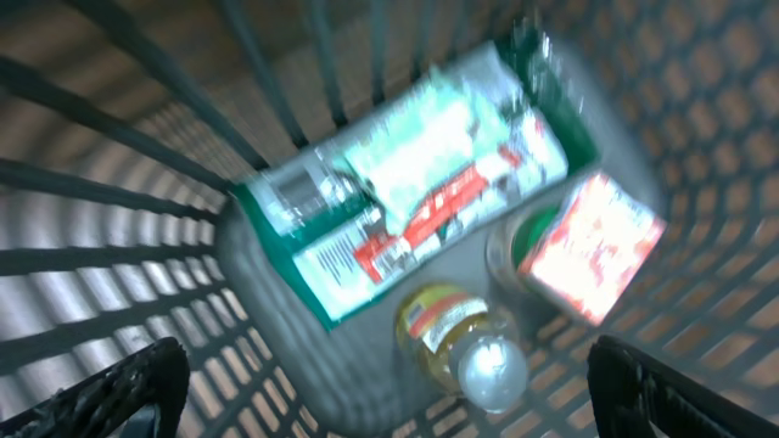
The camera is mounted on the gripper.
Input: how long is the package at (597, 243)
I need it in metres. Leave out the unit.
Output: 0.078
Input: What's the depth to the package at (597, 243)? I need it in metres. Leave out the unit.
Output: 0.232
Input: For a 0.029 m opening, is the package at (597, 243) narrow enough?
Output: No.
